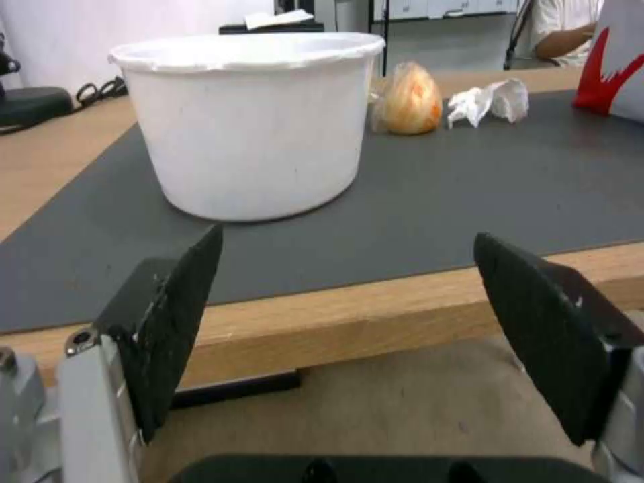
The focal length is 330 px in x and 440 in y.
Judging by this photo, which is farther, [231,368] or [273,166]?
[273,166]

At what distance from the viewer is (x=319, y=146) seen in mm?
237

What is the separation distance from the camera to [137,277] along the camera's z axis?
92mm

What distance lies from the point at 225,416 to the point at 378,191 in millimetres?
960

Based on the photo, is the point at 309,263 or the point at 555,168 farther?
the point at 555,168

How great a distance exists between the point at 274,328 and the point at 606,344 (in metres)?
0.141

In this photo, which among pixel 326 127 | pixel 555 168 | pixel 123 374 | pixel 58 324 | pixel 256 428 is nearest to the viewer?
pixel 123 374

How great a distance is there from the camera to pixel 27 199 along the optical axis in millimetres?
300

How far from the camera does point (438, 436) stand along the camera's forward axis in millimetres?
982

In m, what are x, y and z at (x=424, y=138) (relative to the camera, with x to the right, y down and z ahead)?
(0.124, -0.093, 0.394)

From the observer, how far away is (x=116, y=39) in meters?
0.684

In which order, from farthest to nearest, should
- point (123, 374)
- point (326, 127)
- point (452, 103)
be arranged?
point (452, 103), point (326, 127), point (123, 374)

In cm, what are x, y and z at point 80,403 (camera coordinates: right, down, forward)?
(-4.7, 2.4, 6.3)

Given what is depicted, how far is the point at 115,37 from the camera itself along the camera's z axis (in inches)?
26.89

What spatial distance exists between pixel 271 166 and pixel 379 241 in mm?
85

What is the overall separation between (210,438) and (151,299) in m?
1.063

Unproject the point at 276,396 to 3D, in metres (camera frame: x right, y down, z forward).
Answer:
(-0.153, 0.391, 1.098)

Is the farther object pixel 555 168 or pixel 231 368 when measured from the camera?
pixel 555 168

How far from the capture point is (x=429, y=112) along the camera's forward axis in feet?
1.291

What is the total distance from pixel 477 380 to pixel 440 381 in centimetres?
12.5

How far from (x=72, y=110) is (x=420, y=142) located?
0.588 meters

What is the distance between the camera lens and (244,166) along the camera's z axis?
223 mm

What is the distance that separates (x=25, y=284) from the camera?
205 mm
